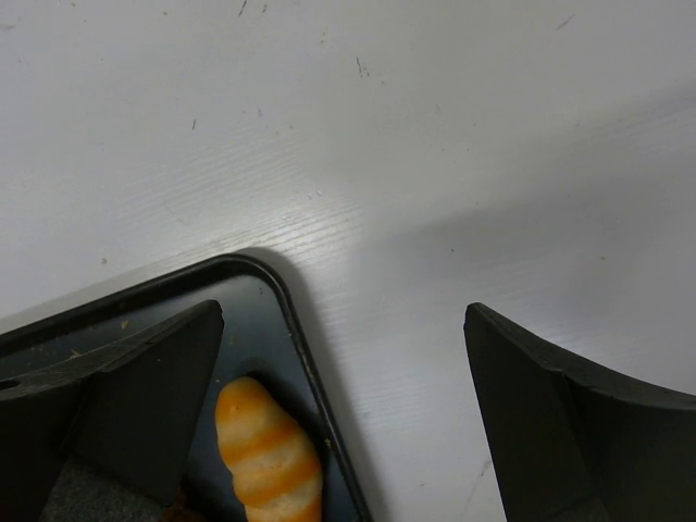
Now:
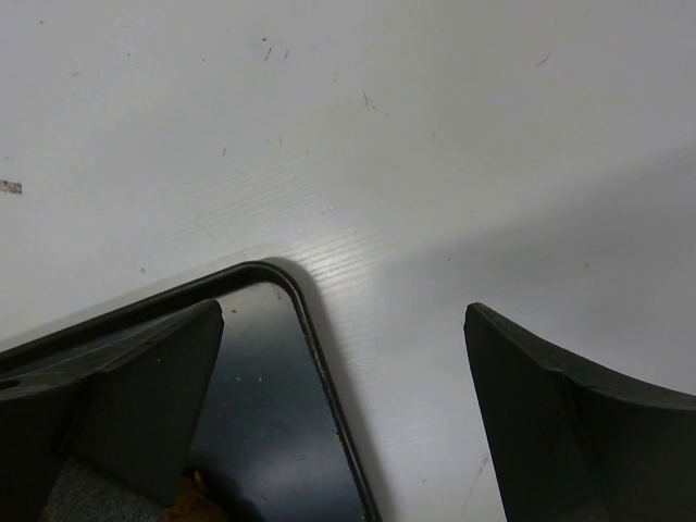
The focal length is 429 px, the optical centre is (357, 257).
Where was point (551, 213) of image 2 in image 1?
[567, 200]
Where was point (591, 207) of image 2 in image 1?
[610, 193]
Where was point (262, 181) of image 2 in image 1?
[239, 160]
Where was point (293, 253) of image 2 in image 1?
[276, 243]
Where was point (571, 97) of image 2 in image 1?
[594, 66]
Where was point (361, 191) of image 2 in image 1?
[353, 173]
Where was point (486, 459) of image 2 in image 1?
[488, 463]
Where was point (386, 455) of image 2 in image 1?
[381, 458]
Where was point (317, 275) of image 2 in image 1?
[303, 267]
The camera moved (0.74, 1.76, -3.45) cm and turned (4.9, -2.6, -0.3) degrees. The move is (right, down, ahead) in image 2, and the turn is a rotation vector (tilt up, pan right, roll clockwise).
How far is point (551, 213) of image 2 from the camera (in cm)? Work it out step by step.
Match in image 1: (567, 200)
Lens distortion: small
Without the rotation = (567, 200) rotated by (-4.9, 2.6, 0.3) degrees = (590, 237)
Parallax in x = 590 - 551 = 39 px
Pixels from centre = 590 - 357 = 233 px
Depth = (focal length * move right - pixels from centre * move ahead) / parallax = (429 * 0.74 - 233 * (-3.45)) / 39 = (317.46 - (-803.85)) / 39 = 1121.31 / 39 = 28.8 cm
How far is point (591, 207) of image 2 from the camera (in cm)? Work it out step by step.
Match in image 1: (610, 193)
Lens distortion: small
Without the rotation = (610, 193) rotated by (-4.9, 2.6, 0.3) degrees = (635, 230)
Parallax in x = 635 - 591 = 44 px
Pixels from centre = 635 - 357 = 278 px
Depth = (focal length * move right - pixels from centre * move ahead) / parallax = (429 * 0.74 - 278 * (-3.45)) / 44 = (317.46 - (-959.1)) / 44 = 1276.56 / 44 = 29.0 cm
